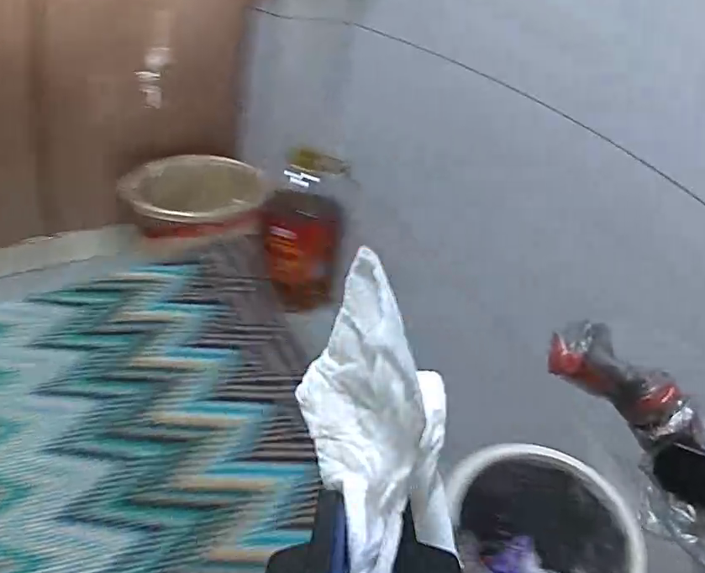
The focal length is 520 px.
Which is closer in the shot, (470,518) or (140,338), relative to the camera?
(140,338)

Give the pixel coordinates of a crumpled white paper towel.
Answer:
(375, 393)

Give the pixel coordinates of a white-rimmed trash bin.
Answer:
(547,544)

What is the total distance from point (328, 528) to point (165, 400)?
214 mm

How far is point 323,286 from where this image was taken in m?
1.122

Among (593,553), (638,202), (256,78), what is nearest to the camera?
(638,202)

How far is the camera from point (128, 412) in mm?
269

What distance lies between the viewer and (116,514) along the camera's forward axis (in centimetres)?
21.8

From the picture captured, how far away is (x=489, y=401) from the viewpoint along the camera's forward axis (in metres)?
0.733

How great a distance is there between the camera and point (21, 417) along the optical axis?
24.9 cm

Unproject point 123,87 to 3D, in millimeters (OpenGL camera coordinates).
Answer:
(-480, 437, -961)

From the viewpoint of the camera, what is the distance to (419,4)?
73.9cm

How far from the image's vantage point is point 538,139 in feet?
1.925

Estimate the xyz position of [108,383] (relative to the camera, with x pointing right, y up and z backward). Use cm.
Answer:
(-14.8, -5.4, -28.3)

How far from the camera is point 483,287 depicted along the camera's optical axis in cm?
71.6

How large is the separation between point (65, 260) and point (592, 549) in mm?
1222

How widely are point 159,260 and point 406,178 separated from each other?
0.552 meters

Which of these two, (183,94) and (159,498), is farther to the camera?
(183,94)

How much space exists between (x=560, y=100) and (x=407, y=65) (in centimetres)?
33.0
